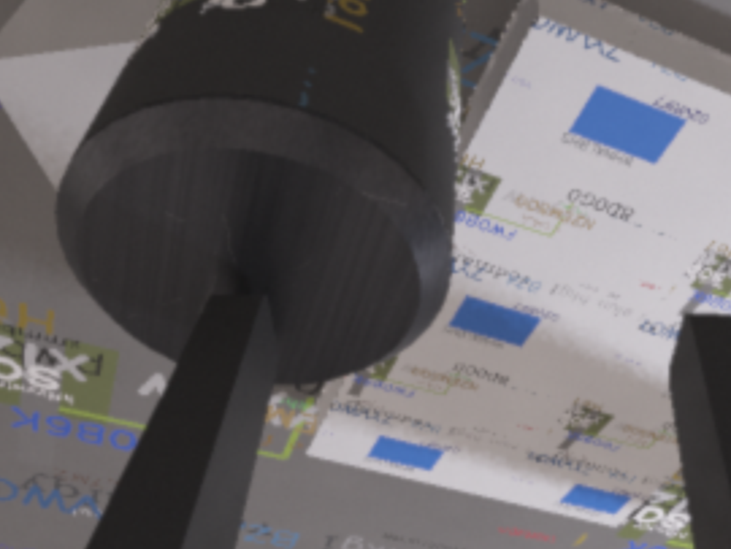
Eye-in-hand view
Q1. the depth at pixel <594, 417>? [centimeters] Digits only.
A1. 31.3

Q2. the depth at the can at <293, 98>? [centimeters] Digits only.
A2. 10.3

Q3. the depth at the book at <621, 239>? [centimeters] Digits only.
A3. 24.9

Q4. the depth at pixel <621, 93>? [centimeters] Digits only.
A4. 21.3

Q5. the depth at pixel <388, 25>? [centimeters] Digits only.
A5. 12.3

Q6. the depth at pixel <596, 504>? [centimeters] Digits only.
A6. 35.7

